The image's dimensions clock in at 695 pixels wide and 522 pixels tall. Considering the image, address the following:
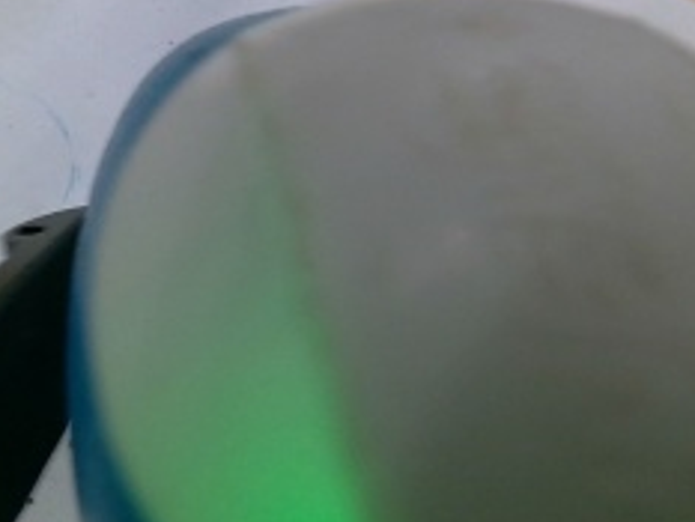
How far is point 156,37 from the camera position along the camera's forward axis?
246 millimetres

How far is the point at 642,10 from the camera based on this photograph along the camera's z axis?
0.275 metres

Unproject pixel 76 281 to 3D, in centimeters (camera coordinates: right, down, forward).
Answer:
(-4.0, 0.3, 9.4)

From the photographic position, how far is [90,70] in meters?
0.239

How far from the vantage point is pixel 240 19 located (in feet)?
0.829

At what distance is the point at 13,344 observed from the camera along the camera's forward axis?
0.257 ft

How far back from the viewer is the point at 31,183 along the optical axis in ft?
0.729

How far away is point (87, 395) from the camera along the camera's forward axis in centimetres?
8.7

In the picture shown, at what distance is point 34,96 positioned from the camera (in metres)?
0.233

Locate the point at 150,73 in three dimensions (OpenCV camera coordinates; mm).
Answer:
(-74, -71, 235)

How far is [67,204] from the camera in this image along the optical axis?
221mm
